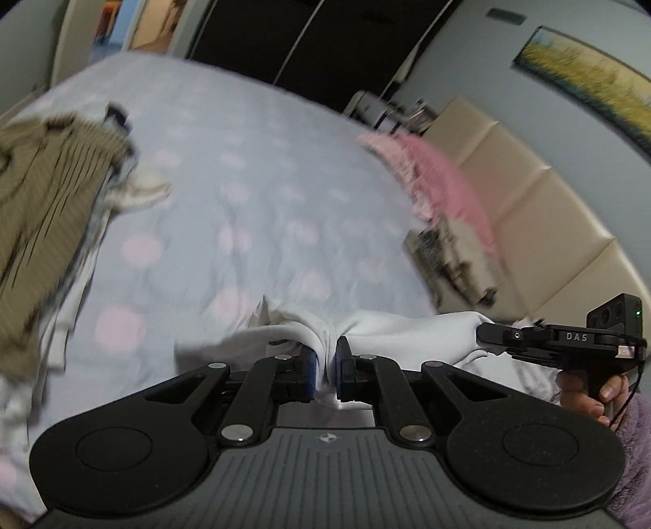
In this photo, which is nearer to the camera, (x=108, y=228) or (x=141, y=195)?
(x=108, y=228)

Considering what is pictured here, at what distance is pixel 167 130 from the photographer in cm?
66.6

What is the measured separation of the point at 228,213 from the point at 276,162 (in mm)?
318

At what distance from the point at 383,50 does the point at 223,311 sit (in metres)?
2.596

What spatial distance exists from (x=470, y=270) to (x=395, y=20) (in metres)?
2.378

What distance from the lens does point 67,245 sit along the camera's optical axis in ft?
0.881

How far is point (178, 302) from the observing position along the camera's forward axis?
396mm

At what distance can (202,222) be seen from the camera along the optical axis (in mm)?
523

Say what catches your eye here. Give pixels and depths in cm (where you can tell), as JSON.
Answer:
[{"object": "beige headboard", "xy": [541, 212], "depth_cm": 111.7}, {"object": "white garment", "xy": [391, 330]}]

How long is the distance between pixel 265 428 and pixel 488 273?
0.877 m

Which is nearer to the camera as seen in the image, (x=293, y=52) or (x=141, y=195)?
(x=141, y=195)

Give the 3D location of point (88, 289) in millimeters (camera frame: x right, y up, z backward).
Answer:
(-331, -25, -323)

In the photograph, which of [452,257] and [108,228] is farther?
[452,257]

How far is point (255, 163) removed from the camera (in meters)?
0.762

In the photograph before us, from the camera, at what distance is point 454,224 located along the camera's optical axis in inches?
32.36

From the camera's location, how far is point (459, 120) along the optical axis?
5.246ft

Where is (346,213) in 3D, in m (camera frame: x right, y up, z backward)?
(0.049, 0.163, -0.830)

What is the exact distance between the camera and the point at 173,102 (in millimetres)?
780
